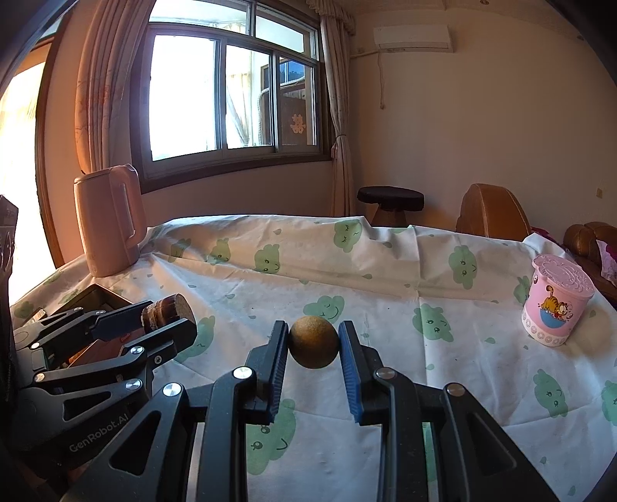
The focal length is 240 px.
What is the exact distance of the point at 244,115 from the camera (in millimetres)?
1417

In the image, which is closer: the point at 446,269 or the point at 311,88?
the point at 446,269

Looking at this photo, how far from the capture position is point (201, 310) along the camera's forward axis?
26.5 centimetres

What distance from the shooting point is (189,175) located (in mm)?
1137

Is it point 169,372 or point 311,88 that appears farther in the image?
point 311,88

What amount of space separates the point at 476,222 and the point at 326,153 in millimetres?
1569

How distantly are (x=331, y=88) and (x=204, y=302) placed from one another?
89.80 inches

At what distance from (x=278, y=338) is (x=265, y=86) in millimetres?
2014

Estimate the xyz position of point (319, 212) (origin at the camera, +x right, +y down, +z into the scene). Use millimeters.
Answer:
(81, -513, 2235)

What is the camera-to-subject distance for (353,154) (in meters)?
2.238

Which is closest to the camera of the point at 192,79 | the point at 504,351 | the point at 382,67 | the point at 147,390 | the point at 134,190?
the point at 147,390

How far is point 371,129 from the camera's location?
2.107m

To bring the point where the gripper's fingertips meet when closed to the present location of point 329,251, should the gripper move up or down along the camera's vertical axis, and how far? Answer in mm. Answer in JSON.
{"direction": "up", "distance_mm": 58}

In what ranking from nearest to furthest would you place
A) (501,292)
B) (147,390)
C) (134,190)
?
(147,390), (501,292), (134,190)

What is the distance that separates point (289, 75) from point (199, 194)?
139.1 centimetres

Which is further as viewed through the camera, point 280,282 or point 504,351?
point 280,282

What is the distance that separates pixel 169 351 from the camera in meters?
0.108

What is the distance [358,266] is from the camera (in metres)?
0.313

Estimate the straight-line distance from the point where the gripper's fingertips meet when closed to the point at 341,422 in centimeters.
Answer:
8.2

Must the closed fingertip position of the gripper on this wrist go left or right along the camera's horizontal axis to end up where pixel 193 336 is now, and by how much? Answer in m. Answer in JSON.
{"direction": "left", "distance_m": 0.075}

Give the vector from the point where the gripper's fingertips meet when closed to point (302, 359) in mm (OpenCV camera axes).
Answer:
(-5, 9, -21)

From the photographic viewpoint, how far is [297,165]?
1853 mm

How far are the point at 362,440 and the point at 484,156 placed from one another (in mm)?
2413

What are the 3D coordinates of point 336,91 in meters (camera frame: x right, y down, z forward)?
(0.233, -1.626, 1.761)

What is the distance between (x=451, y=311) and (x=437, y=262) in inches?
2.86

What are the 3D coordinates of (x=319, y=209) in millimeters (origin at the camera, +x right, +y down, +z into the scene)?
(77, -537, 2225)

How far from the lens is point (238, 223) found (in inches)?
15.64
